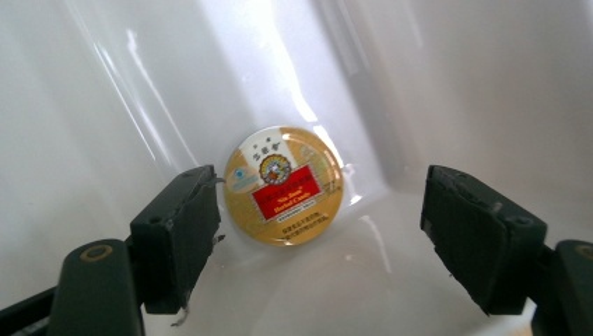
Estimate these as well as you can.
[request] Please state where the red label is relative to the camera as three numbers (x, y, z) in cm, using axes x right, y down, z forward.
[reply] (-1.0, 1.8, 17.4)
